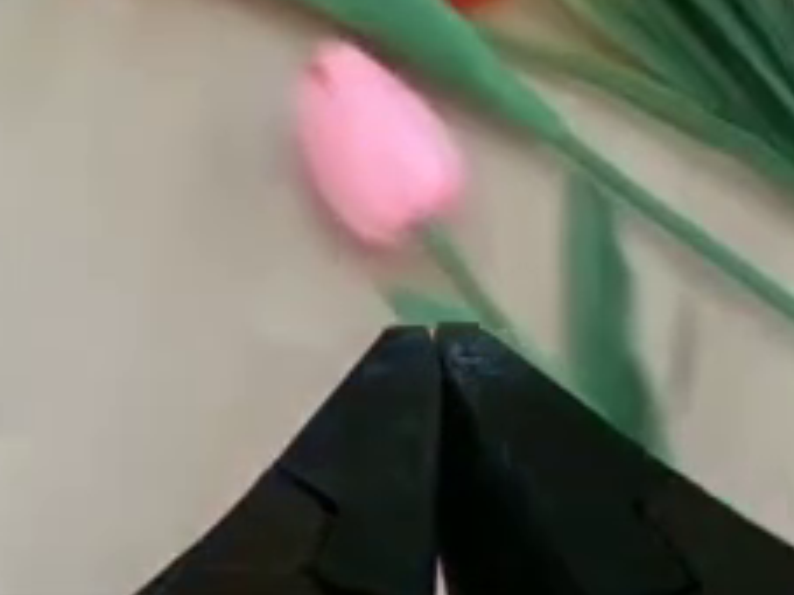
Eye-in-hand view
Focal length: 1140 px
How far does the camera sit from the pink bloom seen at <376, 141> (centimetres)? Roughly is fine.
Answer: 24 centimetres
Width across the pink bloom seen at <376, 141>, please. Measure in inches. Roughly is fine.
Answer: 1 inch
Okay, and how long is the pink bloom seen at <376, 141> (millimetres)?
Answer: 43 millimetres
